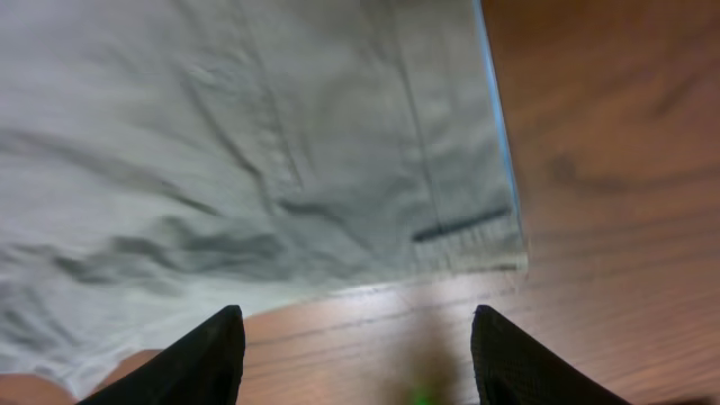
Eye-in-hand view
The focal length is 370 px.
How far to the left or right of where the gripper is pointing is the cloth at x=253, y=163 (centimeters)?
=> left 5.9
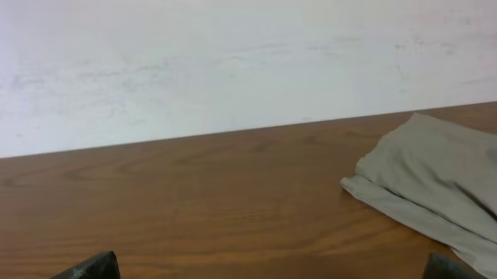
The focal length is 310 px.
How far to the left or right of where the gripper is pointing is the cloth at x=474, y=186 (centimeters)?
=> right 24.1
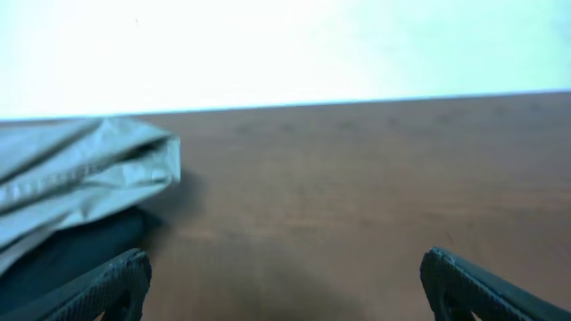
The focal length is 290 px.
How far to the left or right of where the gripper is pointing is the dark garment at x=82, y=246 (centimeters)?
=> left 16.4
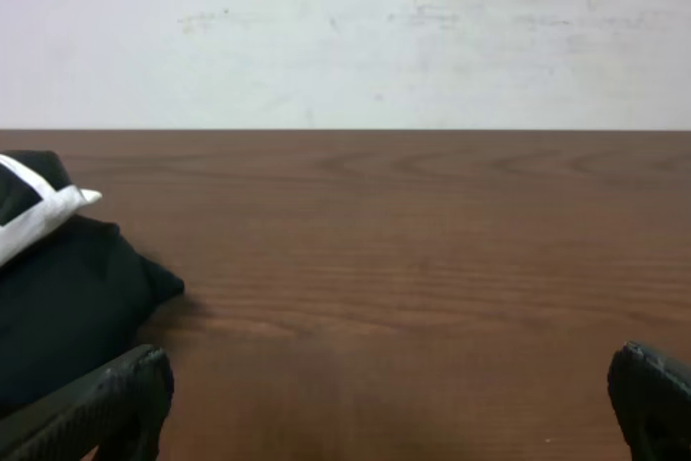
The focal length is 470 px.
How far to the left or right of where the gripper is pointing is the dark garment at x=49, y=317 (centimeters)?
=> left 16.1
